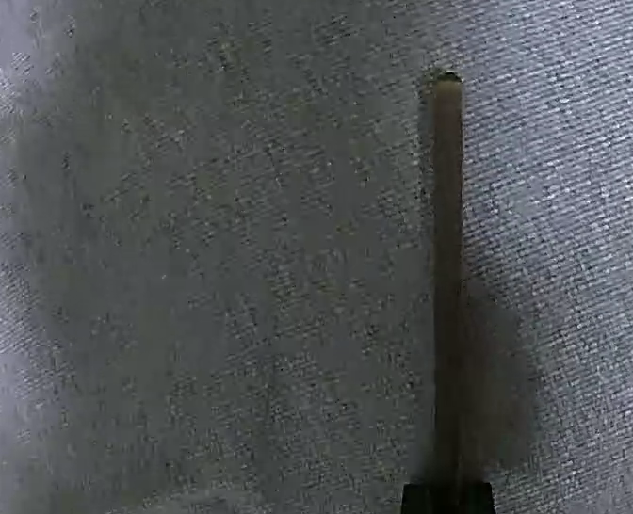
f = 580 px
Checking: how far is the grey cloth at column 62, row 179 from the dark chopstick at column 447, row 273?
(a) 77 mm (b) 46 mm
-> (a) 77 mm
what depth is the dark chopstick at column 447, row 273 at
(a) 96 mm (b) 151 mm
-> (a) 96 mm
i need the depth for the grey cloth at column 62, row 179
(a) 189 mm (b) 109 mm (c) 63 mm
-> (b) 109 mm
